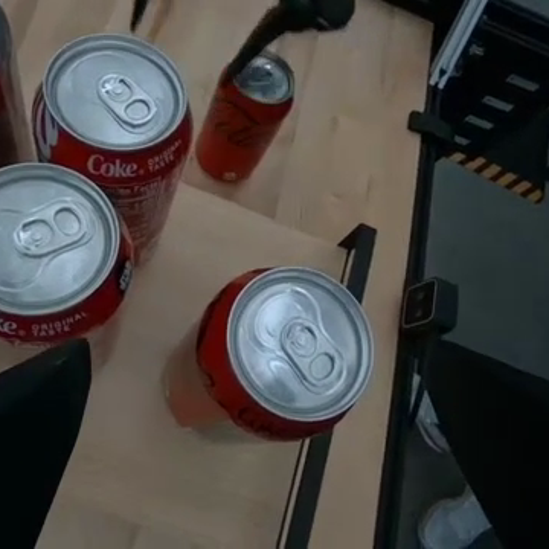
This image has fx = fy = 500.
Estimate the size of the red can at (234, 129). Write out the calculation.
Real size ≈ 12.8 cm
Opposite edges: (209, 174), (278, 56)
Size in the image = √((278 − 209)² + (174 − 56)²) = 137 px
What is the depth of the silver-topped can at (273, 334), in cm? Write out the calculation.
Real size ≈ 5.9 cm
Opposite edges: (261, 437), (281, 267)
Size in the image = √((281 − 261)² + (437 − 267)²) = 171 px
Depth = focal length × real size ÷ size in the image = 500 × 5.9 ÷ 171 = 17.3 cm
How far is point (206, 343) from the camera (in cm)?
17.4
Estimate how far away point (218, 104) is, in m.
0.418
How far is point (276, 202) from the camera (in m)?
0.505
